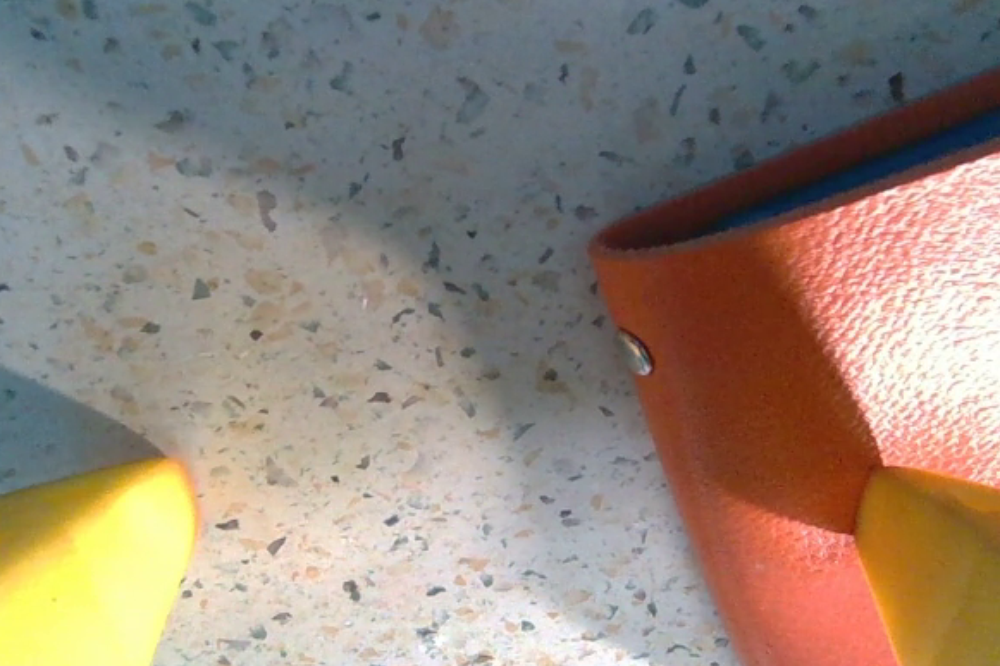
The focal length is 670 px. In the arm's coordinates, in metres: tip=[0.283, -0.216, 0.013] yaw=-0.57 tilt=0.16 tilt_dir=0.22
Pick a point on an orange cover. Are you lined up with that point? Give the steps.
Orange cover: pixel (833, 339)
Spot straight below the gripper: (516, 476)
Error right in the image: about 0.036 m
Error up in the image: about 0.028 m
Image right, in the arm's axes = (cos(yaw), sin(yaw)) = (cos(-0.57), sin(-0.57)) = (0.842, -0.540)
Image up, in the arm's axes = (-sin(yaw), cos(yaw)) = (0.540, 0.842)
Move = error right * image right + error up * image up = 0.036 * (0.842, -0.540) + 0.028 * (0.540, 0.842) = (0.045, 0.004) m
New position = tip + move = (0.283, -0.216) + (0.045, 0.004) = (0.328, -0.212) m
Length of the move = sqrt(0.045^2 + 0.004^2) = 0.045 m
Lined up (within 0.02 m)? 0.045 >= 0.02, so no
